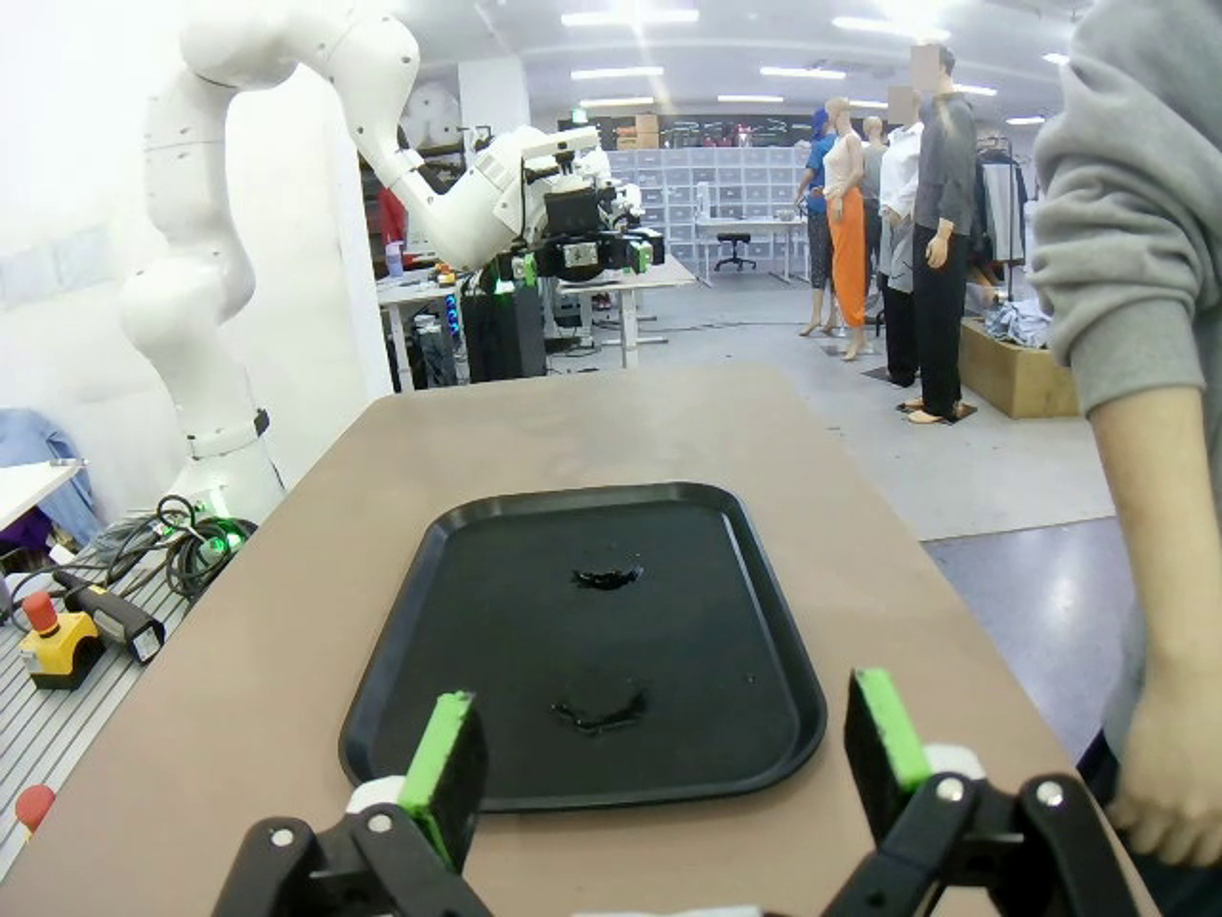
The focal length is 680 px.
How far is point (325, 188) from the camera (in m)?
1.649
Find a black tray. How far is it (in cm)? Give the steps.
Position in the image: (690, 654)
Endpoints: (370, 664), (797, 633)
Size in the image = √((797 - 370)² + (664 - 633)²) = 428 px
Real size ≈ 26.6 cm
Distance = focal length × real size / size in the image = 680 × 26.6 / 428 = 42.3 cm
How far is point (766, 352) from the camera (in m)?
4.310
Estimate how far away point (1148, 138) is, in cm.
24.3
